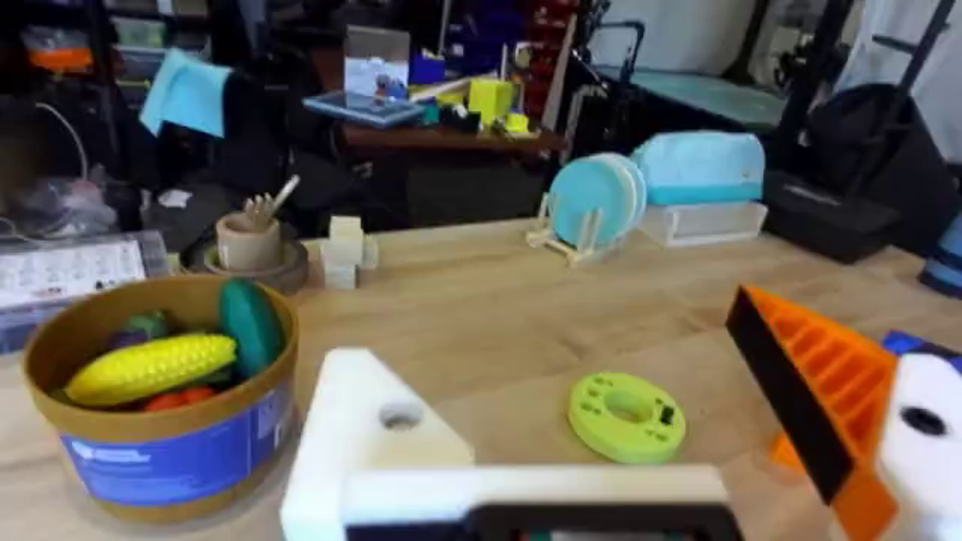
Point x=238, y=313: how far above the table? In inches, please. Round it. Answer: 4
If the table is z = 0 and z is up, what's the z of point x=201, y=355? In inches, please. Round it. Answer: 3
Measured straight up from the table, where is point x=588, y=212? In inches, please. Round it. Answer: 3
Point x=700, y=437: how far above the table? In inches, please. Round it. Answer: 0
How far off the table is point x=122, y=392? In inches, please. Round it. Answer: 3
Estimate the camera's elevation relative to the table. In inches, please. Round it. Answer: 11
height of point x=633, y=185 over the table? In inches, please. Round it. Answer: 4
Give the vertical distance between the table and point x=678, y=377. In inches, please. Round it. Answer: 0
